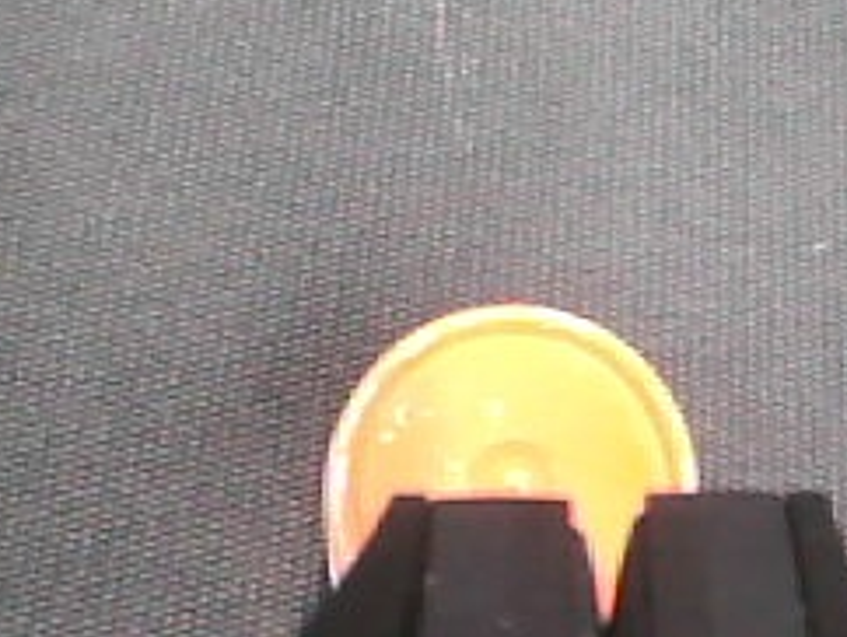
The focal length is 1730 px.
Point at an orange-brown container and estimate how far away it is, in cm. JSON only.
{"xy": [516, 421], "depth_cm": 22.1}
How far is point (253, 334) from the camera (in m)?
0.290
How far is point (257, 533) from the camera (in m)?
0.279
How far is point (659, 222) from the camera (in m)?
0.306
